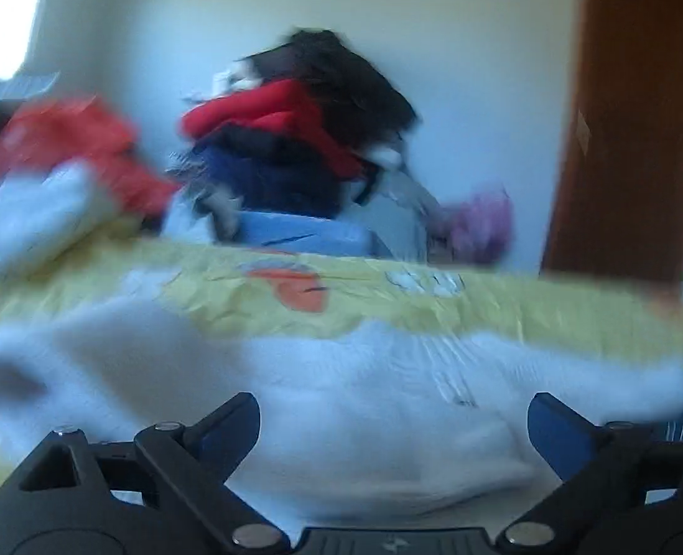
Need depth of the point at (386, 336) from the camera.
376 mm
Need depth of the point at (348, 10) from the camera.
2014 mm
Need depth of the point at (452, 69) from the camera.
2029 mm
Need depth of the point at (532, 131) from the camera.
2046 mm
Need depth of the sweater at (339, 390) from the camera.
290 mm
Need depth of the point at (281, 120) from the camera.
1513 mm
